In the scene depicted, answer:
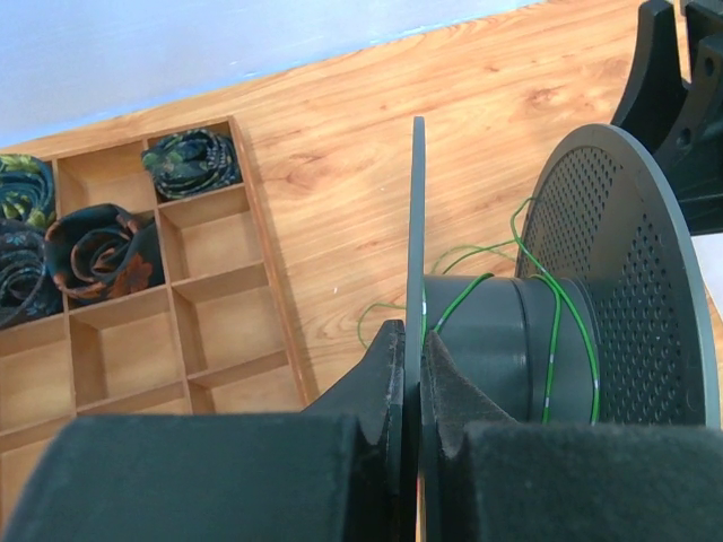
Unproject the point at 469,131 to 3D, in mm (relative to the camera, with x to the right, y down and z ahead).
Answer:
(126, -162, 557)

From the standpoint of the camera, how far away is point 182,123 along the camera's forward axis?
0.579 meters

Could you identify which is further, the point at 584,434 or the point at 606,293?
the point at 606,293

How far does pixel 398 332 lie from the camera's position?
134mm

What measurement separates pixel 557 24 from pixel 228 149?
1.510ft

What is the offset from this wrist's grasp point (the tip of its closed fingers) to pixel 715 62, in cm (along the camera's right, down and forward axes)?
(13.1, -10.7, 3.9)

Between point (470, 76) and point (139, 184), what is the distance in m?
0.399

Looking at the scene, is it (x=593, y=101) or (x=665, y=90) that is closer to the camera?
(x=665, y=90)

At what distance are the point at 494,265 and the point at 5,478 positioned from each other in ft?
1.510

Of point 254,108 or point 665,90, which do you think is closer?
point 665,90

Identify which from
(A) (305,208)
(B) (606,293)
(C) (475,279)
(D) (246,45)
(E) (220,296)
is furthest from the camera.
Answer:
(D) (246,45)

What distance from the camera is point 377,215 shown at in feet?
1.691

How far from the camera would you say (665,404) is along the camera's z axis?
112 millimetres

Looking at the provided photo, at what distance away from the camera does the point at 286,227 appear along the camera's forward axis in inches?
20.25

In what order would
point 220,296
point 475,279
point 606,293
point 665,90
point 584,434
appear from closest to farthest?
point 584,434
point 606,293
point 475,279
point 665,90
point 220,296

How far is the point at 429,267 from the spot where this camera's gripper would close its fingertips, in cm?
34.5

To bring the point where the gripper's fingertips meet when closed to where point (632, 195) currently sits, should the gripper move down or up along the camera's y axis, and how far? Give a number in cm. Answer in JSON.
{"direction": "up", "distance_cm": 4.2}

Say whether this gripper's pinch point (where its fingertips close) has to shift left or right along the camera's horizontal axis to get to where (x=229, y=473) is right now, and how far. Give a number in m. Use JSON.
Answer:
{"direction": "left", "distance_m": 0.025}

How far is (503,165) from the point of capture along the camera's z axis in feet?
1.753

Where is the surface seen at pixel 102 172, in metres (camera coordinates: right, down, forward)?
(-0.266, -0.102, 0.534)

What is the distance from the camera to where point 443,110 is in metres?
0.571

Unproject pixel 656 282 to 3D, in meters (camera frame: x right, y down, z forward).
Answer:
(0.077, 0.003, 0.118)

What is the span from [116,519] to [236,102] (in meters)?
0.609

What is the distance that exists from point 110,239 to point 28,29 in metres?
0.209

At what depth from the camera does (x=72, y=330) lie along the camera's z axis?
43.2 cm

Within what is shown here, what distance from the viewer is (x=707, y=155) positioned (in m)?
0.221

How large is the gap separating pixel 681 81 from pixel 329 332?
0.339 metres
